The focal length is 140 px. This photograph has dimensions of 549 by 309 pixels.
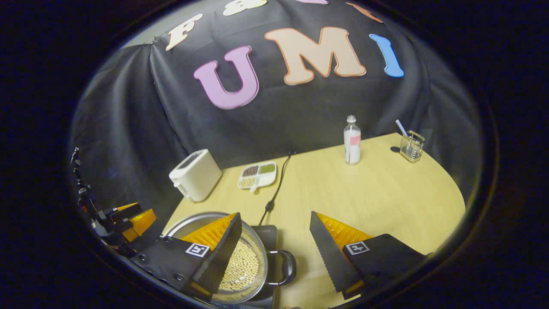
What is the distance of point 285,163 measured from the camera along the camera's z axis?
59.9 cm

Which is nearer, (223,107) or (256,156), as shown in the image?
(223,107)

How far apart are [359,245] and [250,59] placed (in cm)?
64.0

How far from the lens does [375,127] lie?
1.786 feet

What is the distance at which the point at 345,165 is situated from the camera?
1.554 ft

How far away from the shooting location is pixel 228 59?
1.327 feet

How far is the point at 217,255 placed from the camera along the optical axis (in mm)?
67

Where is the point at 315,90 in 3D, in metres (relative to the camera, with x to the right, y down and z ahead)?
(0.162, -0.310, 0.476)

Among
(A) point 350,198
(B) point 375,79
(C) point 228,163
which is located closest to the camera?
(A) point 350,198

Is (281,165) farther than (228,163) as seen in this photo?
No

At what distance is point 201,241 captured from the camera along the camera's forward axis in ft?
0.26

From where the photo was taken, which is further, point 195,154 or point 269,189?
point 195,154

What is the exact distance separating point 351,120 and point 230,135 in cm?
51.9

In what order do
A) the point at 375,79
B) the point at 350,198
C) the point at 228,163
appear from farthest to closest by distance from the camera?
the point at 228,163
the point at 375,79
the point at 350,198

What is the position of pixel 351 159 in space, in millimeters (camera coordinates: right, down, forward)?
(284, 1, 458)

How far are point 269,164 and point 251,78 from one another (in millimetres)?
415

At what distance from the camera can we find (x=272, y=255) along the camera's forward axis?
8.03 inches

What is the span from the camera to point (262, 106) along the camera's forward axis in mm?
534

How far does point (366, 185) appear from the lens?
0.36 metres

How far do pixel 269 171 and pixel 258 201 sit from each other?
0.16 meters

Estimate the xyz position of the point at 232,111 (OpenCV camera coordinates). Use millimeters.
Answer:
(-186, -234, 553)

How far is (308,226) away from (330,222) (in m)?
0.23

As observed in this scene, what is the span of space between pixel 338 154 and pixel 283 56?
0.52 meters
